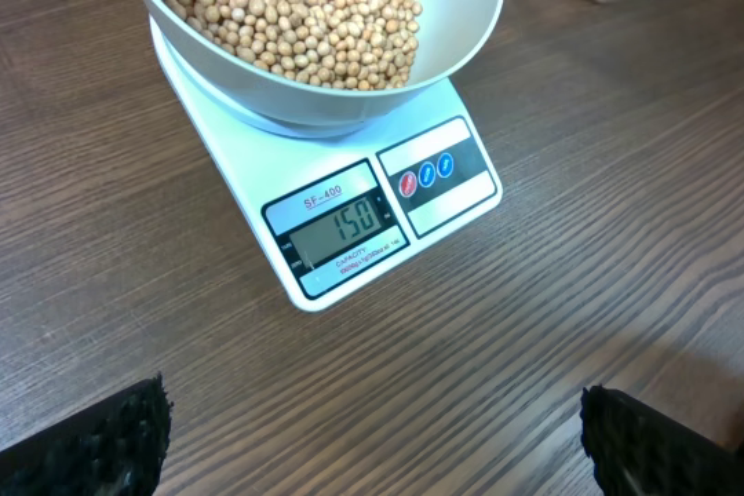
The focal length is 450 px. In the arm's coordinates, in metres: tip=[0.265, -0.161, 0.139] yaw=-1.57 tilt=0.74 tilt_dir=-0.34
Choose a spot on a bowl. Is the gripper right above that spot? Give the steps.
Bowl: at (458, 21)
Going straight down, the gripper lands at: (298, 374)
Gap right in the image: about 0.060 m
Gap up in the image: about 0.175 m
Image right, in the arm's axes = (cos(yaw), sin(yaw)) = (cos(-1.57), sin(-1.57)) = (0.001, -1.000)
Image up, in the arm's axes = (-sin(yaw), cos(yaw)) = (1.000, 0.001)
Move = gap right * image right + gap up * image up = 0.060 * (0.001, -1.000) + 0.175 * (1.000, 0.001) = (0.175, -0.060) m
Target = tip + move = (0.265, -0.161) + (0.175, -0.060) = (0.440, -0.221) m
Distance to move = sqrt(0.175^2 + (-0.060)^2) = 0.185 m
Lined up (within 0.02 m)? 0.185 >= 0.02, so no
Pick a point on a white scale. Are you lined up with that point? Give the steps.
White scale: at (353, 199)
Going straight down, the gripper lands at: (298, 374)
Gap right in the image: about 0.022 m
Gap up in the image: about 0.095 m
Image right, in the arm's axes = (cos(yaw), sin(yaw)) = (cos(-1.57), sin(-1.57)) = (0.001, -1.000)
Image up, in the arm's axes = (-sin(yaw), cos(yaw)) = (1.000, 0.001)
Move = gap right * image right + gap up * image up = 0.022 * (0.001, -1.000) + 0.095 * (1.000, 0.001) = (0.095, -0.022) m
Target = tip + move = (0.265, -0.161) + (0.095, -0.022) = (0.360, -0.183) m
Distance to move = sqrt(0.095^2 + (-0.022)^2) = 0.098 m
Lined up (within 0.02 m)? 0.098 >= 0.02, so no
